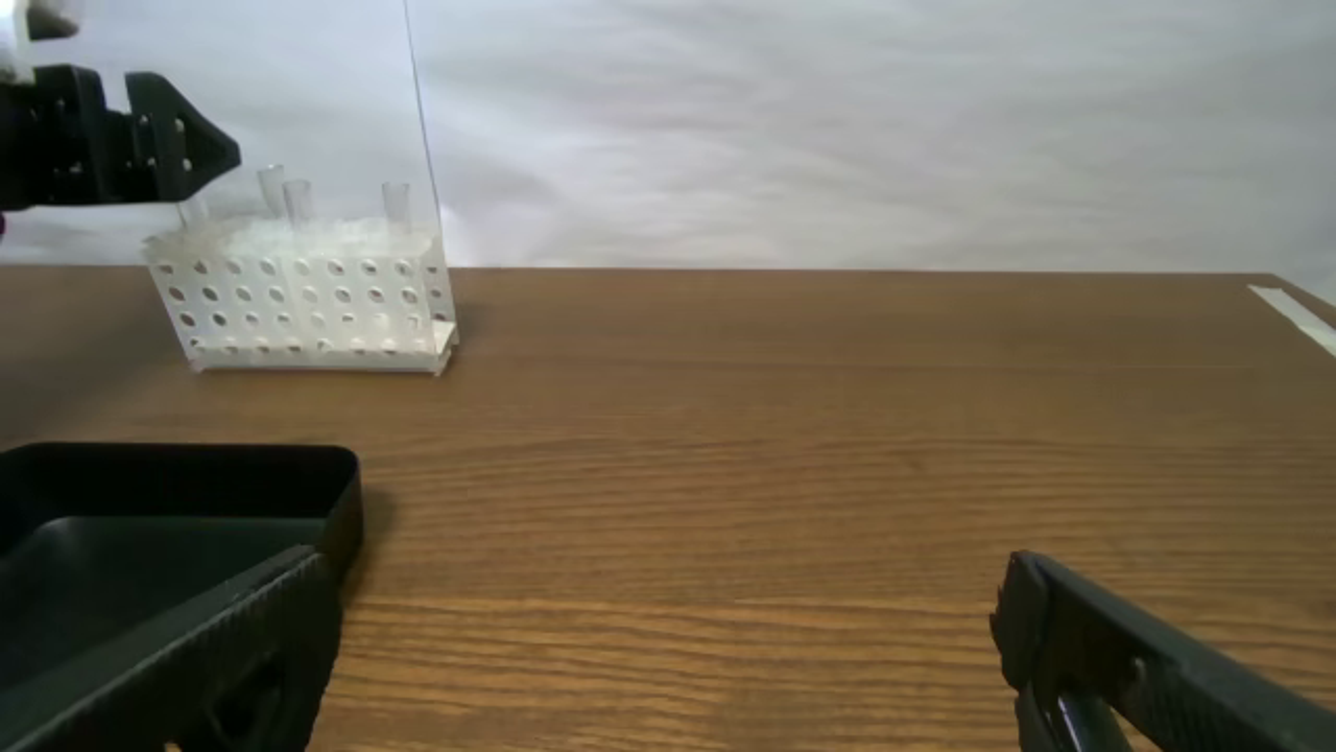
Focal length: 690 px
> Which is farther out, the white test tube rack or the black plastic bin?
the white test tube rack
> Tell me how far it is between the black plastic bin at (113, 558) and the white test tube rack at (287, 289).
19.2 cm
